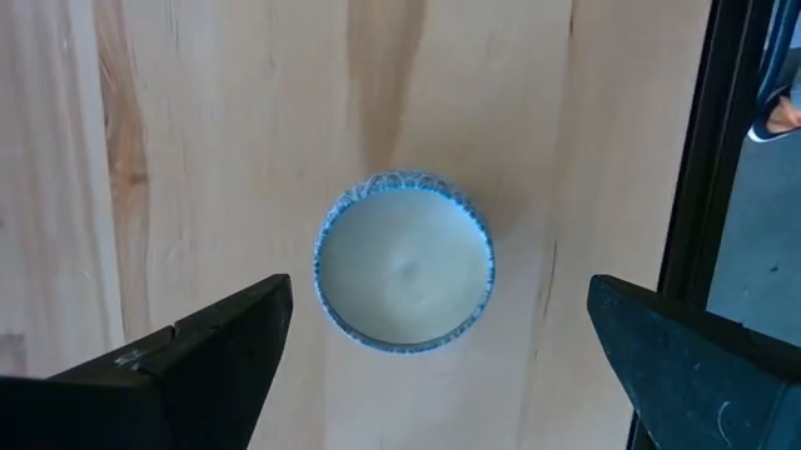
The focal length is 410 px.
How far do I need to slide sideways to line up with the blue-and-white patterned candle tin at [404, 260]? Reply in plain English.

Laterally, the blue-and-white patterned candle tin at [404, 260] lies away from the gripper tips by 1.0 cm to the left.

How much does the wrist need to advance for the fingertips to be even with the blue-and-white patterned candle tin at [404, 260]? Reply in plain English.

Counting only the direction the gripper points, the blue-and-white patterned candle tin at [404, 260] is ahead of the jaw tips by 2.8 cm.

